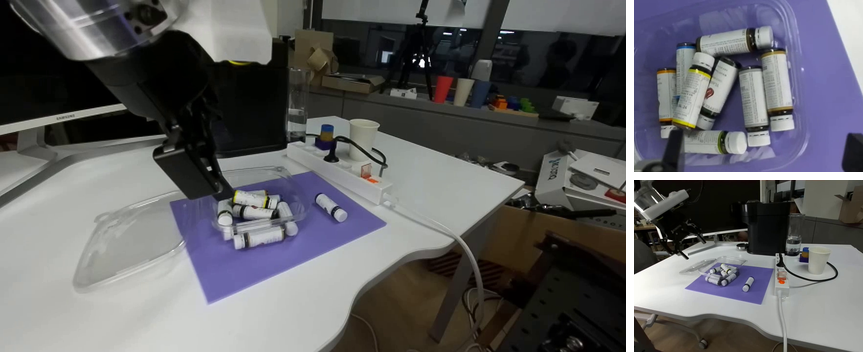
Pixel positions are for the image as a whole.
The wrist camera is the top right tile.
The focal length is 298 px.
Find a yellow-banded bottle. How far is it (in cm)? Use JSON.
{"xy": [692, 100], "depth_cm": 29.7}
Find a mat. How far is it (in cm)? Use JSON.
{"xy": [833, 94], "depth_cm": 28.4}
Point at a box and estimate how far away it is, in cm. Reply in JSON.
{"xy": [648, 45], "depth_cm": 36.8}
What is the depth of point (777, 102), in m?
0.281
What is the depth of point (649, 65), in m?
0.366
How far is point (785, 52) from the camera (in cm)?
28.8
